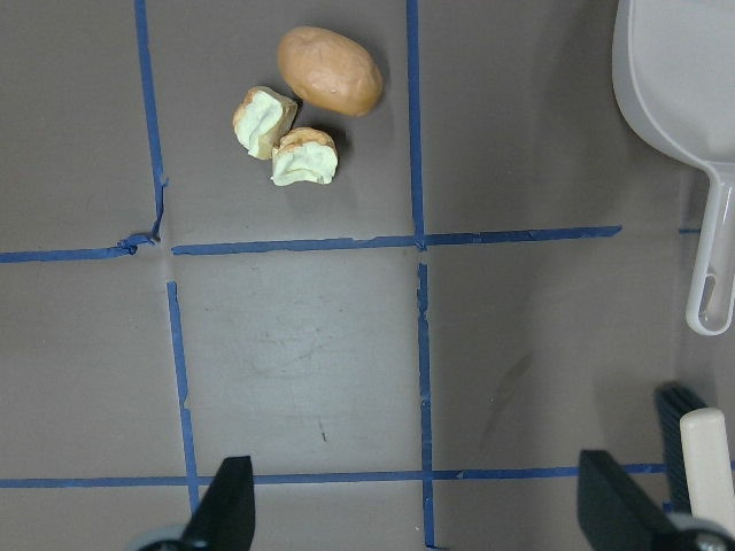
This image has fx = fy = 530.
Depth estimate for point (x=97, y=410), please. 53.6 centimetres
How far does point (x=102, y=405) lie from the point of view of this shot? 53.5 centimetres
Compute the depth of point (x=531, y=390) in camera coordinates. 51.7 centimetres
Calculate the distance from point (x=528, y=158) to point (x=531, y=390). 22.1 centimetres
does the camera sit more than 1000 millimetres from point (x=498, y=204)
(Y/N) N
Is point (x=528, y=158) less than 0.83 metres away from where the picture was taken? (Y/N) Y
